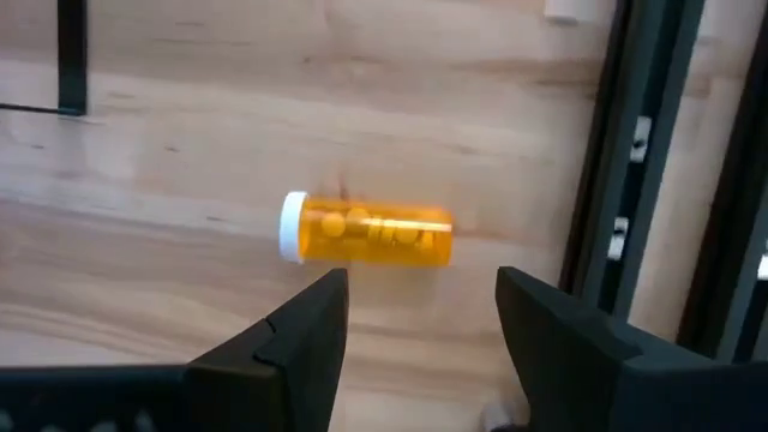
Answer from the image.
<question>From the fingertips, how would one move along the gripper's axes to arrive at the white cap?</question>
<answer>Left 1.8 inches, up 0.5 inches, forward 1.6 inches</answer>
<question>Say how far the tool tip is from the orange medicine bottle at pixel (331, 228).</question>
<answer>Approximately 2.2 inches</answer>
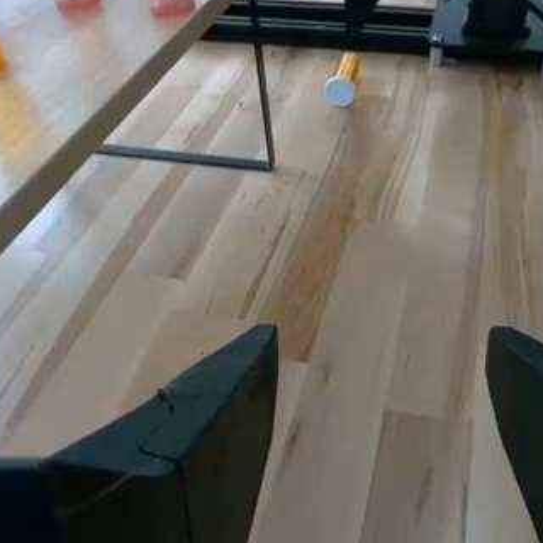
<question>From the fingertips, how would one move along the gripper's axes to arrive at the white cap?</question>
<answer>Left 0.5 inches, up 1.2 inches, forward 15.6 inches</answer>
